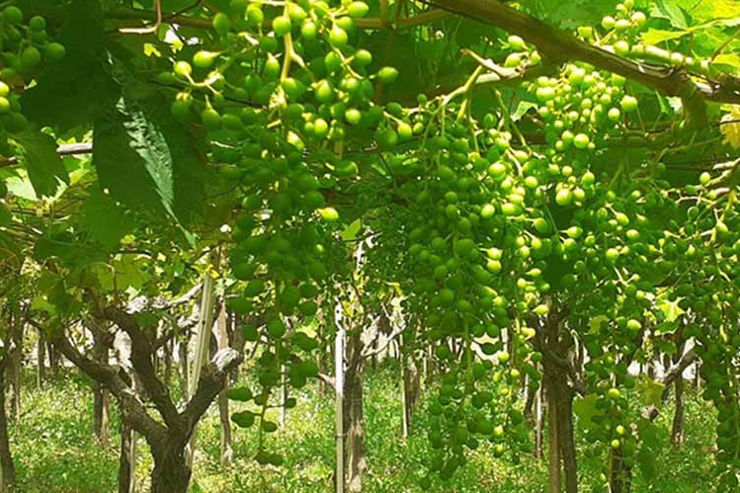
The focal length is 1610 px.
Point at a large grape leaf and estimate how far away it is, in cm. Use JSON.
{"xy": [73, 73], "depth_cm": 171.0}
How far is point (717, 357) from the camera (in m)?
2.101
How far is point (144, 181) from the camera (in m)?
1.674
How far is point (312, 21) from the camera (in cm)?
134.8
